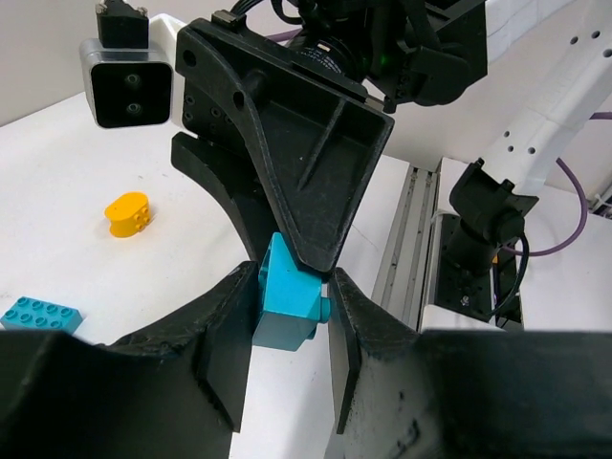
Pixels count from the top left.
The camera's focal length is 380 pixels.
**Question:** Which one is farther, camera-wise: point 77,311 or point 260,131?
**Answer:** Point 77,311

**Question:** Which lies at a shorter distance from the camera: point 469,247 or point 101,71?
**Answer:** Point 101,71

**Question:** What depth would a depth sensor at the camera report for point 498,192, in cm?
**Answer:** 41.8 cm

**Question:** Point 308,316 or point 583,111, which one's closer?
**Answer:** Point 308,316

